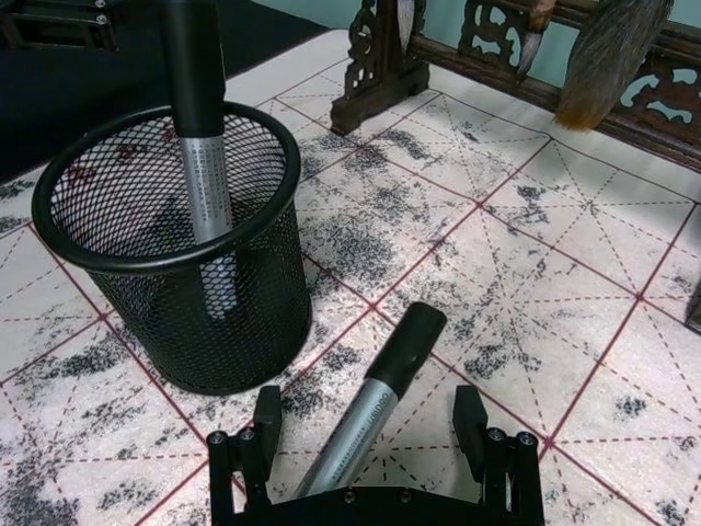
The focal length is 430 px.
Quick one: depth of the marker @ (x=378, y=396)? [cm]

18.1 centimeters from the camera.

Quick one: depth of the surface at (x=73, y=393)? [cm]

19.3 centimeters from the camera.

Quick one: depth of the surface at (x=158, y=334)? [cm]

15.7 centimeters from the camera.

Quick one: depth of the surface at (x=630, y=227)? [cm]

26.0 centimeters from the camera.

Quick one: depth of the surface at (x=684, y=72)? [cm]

20.4 centimeters from the camera.

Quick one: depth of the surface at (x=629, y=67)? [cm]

19.2 centimeters from the camera.

